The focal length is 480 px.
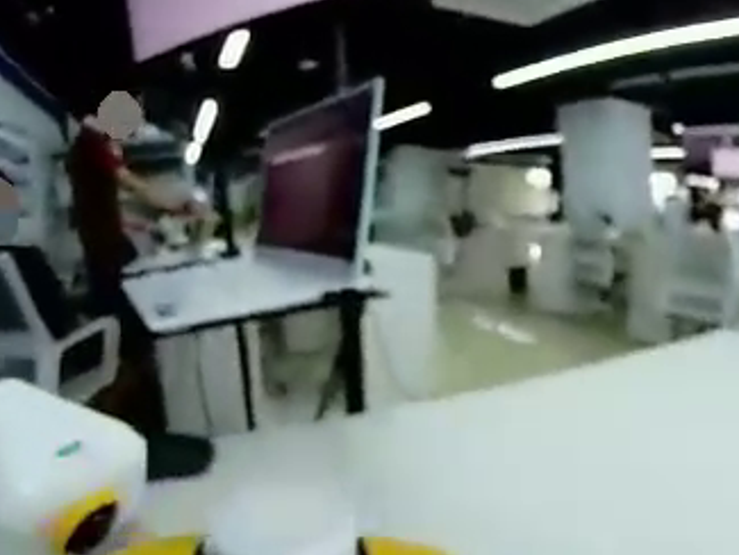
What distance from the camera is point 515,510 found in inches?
13.85

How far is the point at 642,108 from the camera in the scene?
458.1 cm

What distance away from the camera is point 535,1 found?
9.342ft

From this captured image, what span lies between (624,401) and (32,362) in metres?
1.571

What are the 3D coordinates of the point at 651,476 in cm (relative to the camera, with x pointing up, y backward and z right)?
(-17.6, -37.8, 28.1)

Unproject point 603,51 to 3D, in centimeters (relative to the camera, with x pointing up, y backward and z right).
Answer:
(211.3, -377.5, 226.7)

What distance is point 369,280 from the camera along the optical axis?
565 millimetres

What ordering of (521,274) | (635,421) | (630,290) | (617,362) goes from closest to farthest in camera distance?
(635,421), (617,362), (630,290), (521,274)

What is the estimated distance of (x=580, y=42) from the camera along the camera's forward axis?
3.936 metres

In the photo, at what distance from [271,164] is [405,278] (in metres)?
1.304

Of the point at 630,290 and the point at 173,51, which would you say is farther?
the point at 630,290

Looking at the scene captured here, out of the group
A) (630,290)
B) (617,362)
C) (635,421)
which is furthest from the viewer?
(630,290)

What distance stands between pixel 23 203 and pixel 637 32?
18.192ft

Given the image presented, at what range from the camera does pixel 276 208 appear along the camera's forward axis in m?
0.771

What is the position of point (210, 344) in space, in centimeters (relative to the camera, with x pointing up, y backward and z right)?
(-23.1, -160.0, -55.0)

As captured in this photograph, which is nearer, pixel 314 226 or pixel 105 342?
pixel 314 226

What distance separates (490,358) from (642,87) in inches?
150.38

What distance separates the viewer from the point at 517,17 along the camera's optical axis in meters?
3.135

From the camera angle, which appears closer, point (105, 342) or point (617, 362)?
point (617, 362)

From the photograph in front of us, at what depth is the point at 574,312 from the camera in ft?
13.329

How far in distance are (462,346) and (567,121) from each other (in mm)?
3181

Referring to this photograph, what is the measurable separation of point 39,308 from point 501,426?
135.3cm

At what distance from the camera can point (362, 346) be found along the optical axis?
77.3cm
